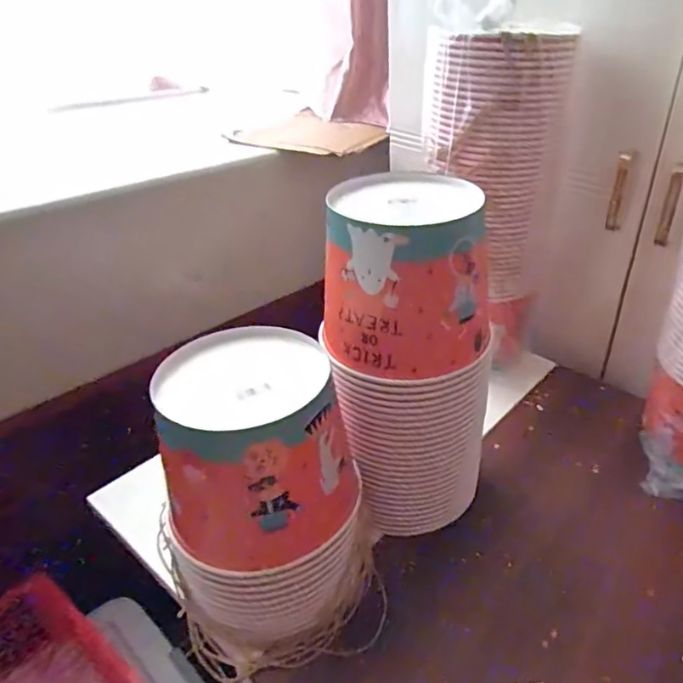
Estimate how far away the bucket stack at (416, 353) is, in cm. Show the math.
Edge pixels: (394, 172), (421, 535)
True size: about 36.1 cm
Apparent size = sqrt((421 - 394)^2 + (535 - 172)^2) = 364 px
Focal length: about 540 px
Distance from the camera = focal length * true size / apparent size = 540 * 36.1 / 364 = 53.6 cm
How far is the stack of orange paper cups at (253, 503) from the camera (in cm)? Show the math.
Edge pixels: (239, 328), (282, 640)
True size: about 26.1 cm
Apparent size = sqrt((282 - 239)^2 + (640 - 328)^2) = 315 px
Distance from the camera = focal length * true size / apparent size = 540 * 26.1 / 315 = 44.7 cm
